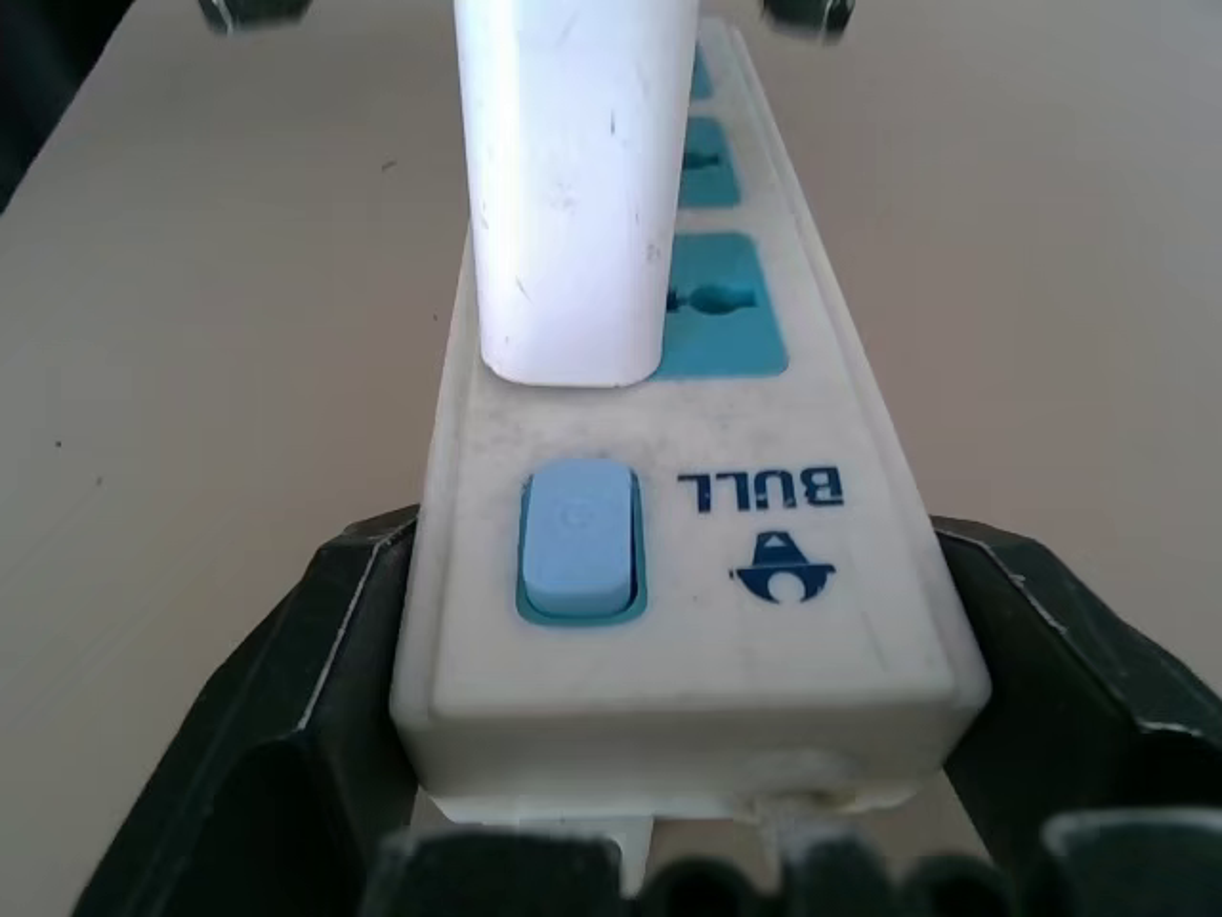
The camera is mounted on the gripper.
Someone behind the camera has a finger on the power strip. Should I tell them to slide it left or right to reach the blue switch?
Left
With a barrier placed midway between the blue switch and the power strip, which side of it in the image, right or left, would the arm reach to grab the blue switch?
Left
